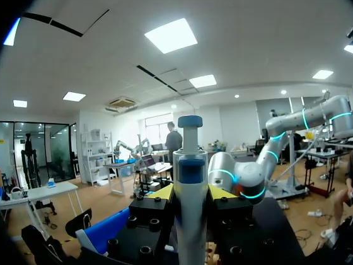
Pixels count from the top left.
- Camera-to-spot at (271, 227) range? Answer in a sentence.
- The camera is 0.37 m from the spot at (271, 227).
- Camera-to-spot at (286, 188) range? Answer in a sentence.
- The camera is 1.66 m from the spot at (286, 188).
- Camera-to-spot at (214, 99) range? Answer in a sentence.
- The camera is 4.53 m from the spot at (214, 99).
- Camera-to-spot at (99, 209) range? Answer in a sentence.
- The camera is 1.99 m from the spot at (99, 209).
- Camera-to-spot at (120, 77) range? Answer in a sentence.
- The camera is 2.54 m from the spot at (120, 77).
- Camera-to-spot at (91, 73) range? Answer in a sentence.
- The camera is 2.07 m from the spot at (91, 73).
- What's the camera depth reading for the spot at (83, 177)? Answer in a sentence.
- Its depth is about 3.71 m.
